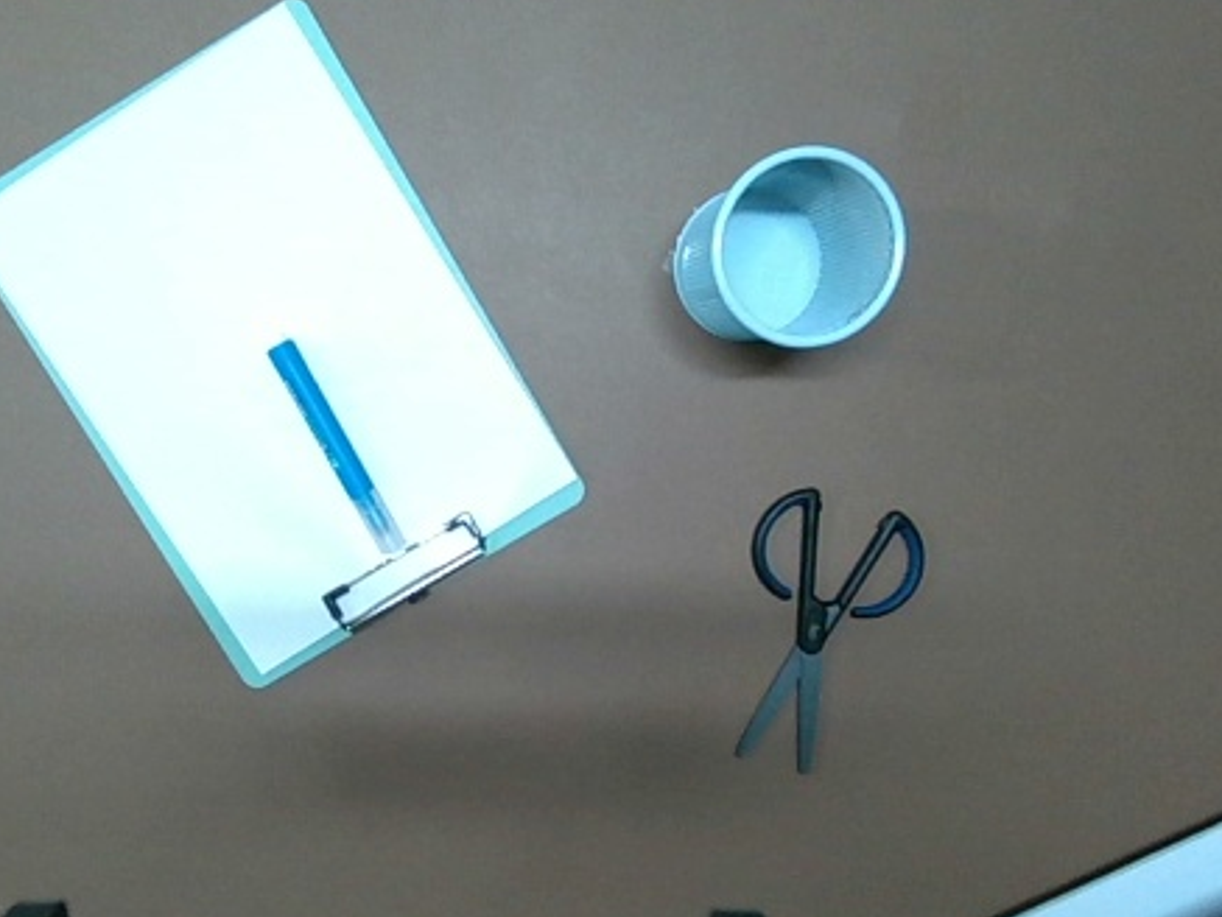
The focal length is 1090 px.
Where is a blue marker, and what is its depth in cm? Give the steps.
Pixel: (286, 356)
Opposite edges: (280, 346), (396, 553)
Size in pixels = sqrt((396 - 280)^2 + (553 - 346)^2) = 237 px
Actual size: about 12.9 cm
Distance = focal length * actual size / size in pixels = 1090 * 12.9 / 237 = 59.3 cm
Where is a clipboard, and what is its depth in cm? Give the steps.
Pixel: (230, 216)
Opposite edges: (122, 100), (418, 594)
Size in pixels = sqrt((418 - 122)^2 + (594 - 100)^2) = 576 px
Actual size: about 31.0 cm
Distance = focal length * actual size / size in pixels = 1090 * 31.0 / 576 = 58.7 cm
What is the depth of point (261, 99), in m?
0.575
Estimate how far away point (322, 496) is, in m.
0.604
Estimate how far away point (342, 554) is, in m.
0.608
